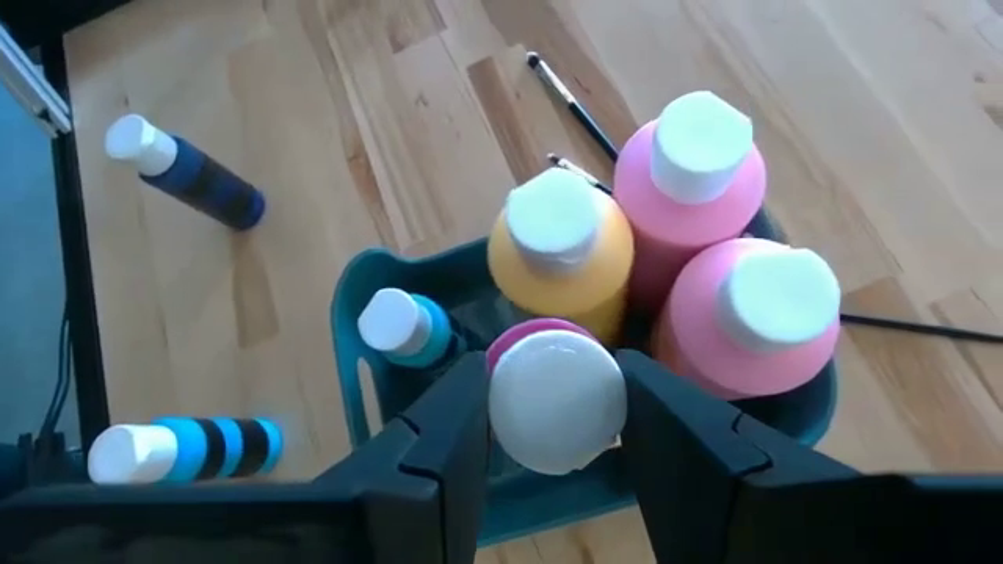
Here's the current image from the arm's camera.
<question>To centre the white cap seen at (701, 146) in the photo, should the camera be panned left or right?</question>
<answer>right</answer>
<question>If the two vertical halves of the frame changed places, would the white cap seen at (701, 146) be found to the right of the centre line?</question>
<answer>no</answer>
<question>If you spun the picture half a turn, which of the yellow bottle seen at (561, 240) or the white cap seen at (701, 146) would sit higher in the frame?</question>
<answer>the yellow bottle</answer>
